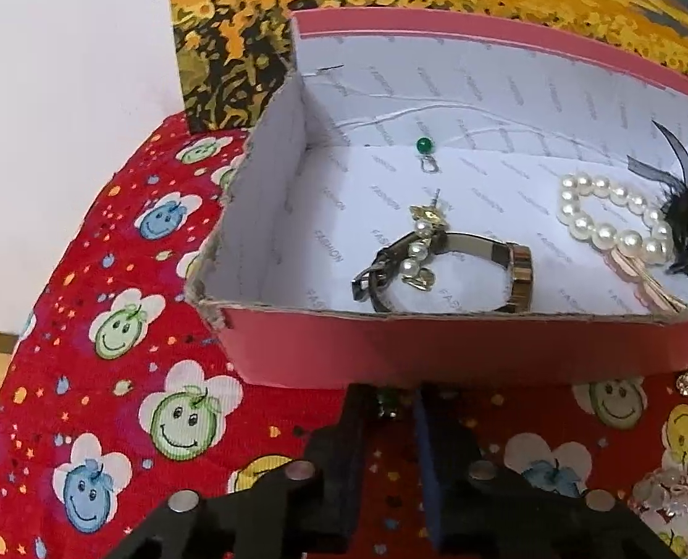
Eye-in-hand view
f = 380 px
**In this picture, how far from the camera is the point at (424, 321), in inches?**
Approximately 3.5 in.

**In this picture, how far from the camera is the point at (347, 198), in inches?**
Approximately 7.8 in.

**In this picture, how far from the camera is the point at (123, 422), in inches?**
Approximately 4.9 in.

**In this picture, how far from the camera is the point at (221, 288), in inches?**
Approximately 4.4 in.

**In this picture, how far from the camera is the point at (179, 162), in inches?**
Approximately 9.6 in.

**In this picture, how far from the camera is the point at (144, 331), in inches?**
Approximately 5.9 in.

